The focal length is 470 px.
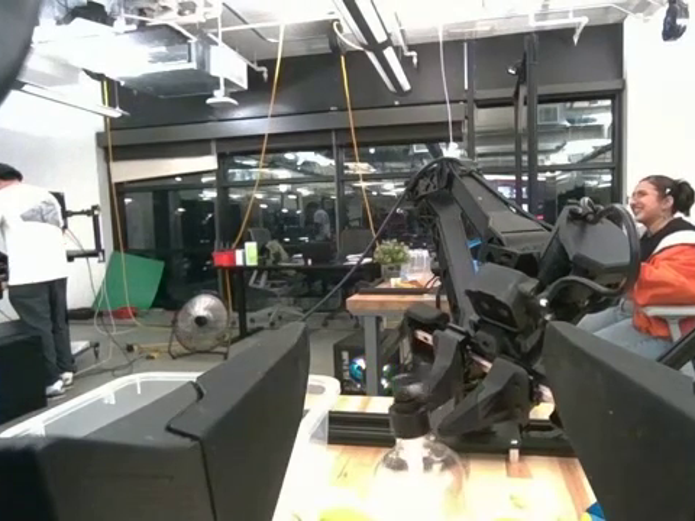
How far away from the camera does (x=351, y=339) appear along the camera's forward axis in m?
2.57

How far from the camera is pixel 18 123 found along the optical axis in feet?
14.83

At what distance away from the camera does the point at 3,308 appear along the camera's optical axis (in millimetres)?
3411

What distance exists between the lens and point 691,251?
1716mm

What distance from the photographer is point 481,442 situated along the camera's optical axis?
60.8cm

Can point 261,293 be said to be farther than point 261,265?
Yes

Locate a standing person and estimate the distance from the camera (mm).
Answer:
[26,275], 3108 mm

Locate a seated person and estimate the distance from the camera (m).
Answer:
[659, 275], 1.739 m

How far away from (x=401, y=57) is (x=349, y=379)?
2571 millimetres

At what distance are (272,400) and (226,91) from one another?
517.2 centimetres

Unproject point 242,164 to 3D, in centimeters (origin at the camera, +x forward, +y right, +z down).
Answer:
(500.9, -108.2, -100.3)

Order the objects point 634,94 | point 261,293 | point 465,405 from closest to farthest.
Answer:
point 465,405, point 634,94, point 261,293

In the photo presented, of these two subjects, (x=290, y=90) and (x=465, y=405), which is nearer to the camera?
(x=465, y=405)

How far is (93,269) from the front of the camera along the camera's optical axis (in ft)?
17.10

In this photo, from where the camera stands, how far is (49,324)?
3.21 m

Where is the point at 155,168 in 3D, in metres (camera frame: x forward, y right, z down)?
(5.268, -2.066, -0.996)

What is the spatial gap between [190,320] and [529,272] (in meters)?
3.63

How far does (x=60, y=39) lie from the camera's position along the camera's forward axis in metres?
3.78

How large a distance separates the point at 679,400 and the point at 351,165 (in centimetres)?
471.6
